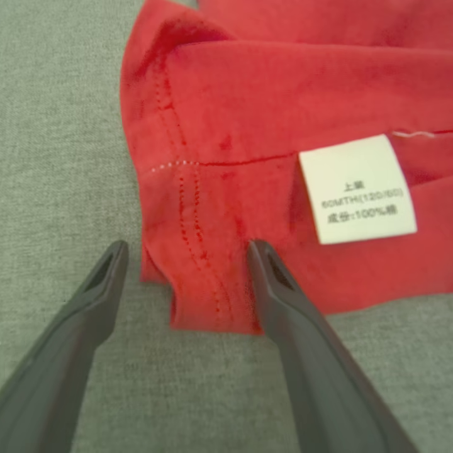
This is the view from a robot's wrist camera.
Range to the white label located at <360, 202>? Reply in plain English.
The camera sees the white label located at <360, 202> at a depth of 8.2 cm.
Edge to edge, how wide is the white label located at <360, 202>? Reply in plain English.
The white label located at <360, 202> measures 2.5 cm across.
